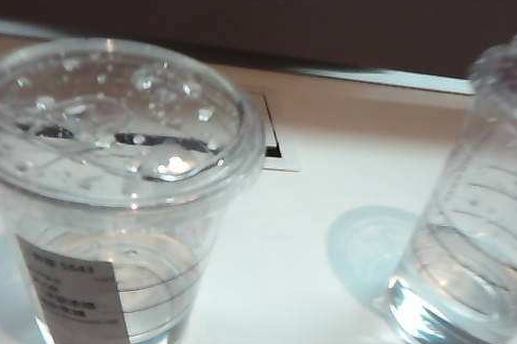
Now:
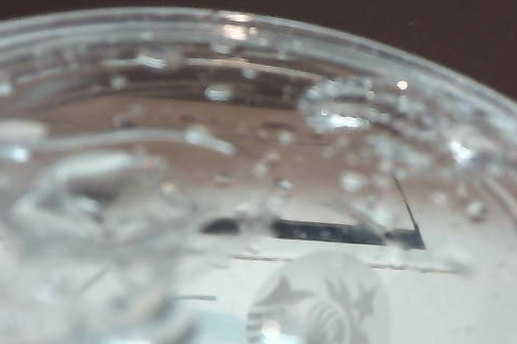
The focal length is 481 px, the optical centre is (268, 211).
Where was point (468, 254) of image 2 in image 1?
[309, 161]
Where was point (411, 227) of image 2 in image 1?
[275, 145]
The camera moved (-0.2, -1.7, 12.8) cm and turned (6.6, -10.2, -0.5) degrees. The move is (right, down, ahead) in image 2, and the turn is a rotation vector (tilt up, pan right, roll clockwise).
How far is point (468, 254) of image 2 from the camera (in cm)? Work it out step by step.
Match in image 1: (309, 161)
Lens distortion: small
Without the rotation = (309, 161) rotated by (-6.6, 10.2, 0.5) degrees = (397, 217)
Shift in x = 397 - 468 = -71 px
Pixels from centre = 397 - 268 = 129 px
Depth = (focal length * move right - pixels from centre * move ahead) / shift = (481 * (-0.2) - 129 * 12.8) / (-71) = (-96.2 - 1651.2) / (-71) = -1747.4 / (-71) = 24.6 cm
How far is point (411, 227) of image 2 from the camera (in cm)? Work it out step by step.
Match in image 1: (275, 145)
Lens distortion: small
Without the rotation = (275, 145) rotated by (-6.6, 10.2, 0.5) degrees = (362, 201)
Shift in x = 362 - 411 = -49 px
Pixels from centre = 362 - 268 = 94 px
Depth = (focal length * move right - pixels from centre * move ahead) / shift = (481 * (-0.2) - 94 * 12.8) / (-49) = (-96.2 - 1203.2) / (-49) = -1299.4 / (-49) = 26.5 cm
